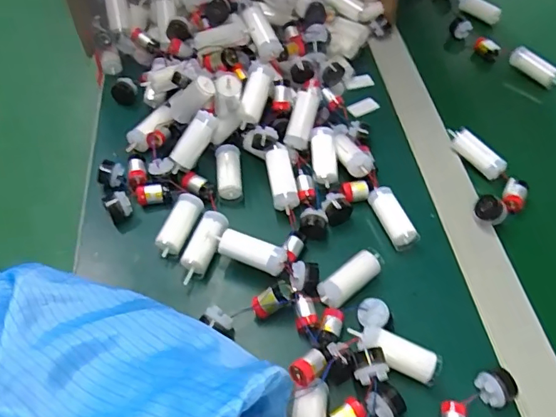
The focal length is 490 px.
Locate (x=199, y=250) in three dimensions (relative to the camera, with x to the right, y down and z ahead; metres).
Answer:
(-0.059, 0.031, 0.372)

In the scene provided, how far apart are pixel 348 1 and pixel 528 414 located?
1.354 feet

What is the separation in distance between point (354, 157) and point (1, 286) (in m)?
0.267

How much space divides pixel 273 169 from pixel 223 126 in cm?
6.4

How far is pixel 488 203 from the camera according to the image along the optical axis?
393 mm

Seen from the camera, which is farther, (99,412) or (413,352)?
(413,352)

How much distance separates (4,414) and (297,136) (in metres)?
0.290

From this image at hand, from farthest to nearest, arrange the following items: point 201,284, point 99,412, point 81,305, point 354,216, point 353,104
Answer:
1. point 353,104
2. point 354,216
3. point 201,284
4. point 81,305
5. point 99,412

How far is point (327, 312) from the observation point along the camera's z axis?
0.342 meters

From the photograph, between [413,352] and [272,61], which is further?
[272,61]

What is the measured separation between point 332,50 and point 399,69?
10.0 cm

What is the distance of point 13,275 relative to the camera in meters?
0.292

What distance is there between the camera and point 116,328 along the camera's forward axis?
27.6 cm

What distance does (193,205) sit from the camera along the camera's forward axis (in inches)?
15.62

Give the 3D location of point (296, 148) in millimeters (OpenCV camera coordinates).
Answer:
(17, -53, 435)

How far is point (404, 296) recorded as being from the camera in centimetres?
37.4

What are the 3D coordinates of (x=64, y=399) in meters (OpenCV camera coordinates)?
(-0.104, 0.094, 0.244)

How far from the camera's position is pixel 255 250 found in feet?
1.171

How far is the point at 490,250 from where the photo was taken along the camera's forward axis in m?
0.391

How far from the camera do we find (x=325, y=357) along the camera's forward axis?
0.310 meters

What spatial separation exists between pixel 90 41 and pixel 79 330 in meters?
0.371

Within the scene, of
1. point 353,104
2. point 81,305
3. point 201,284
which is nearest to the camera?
point 81,305

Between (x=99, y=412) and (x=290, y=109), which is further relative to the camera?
(x=290, y=109)
